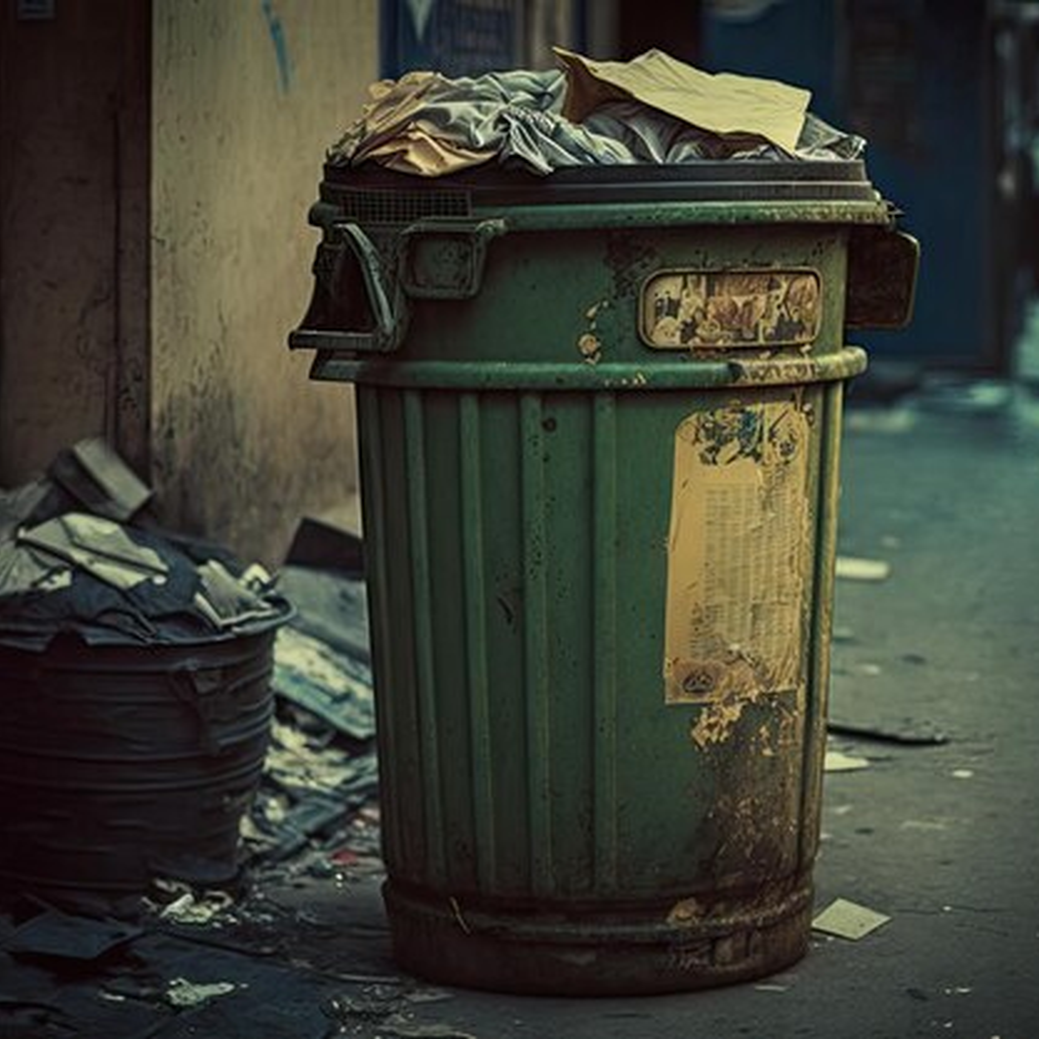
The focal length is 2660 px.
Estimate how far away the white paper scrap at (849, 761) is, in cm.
660.5
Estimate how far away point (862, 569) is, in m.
9.51
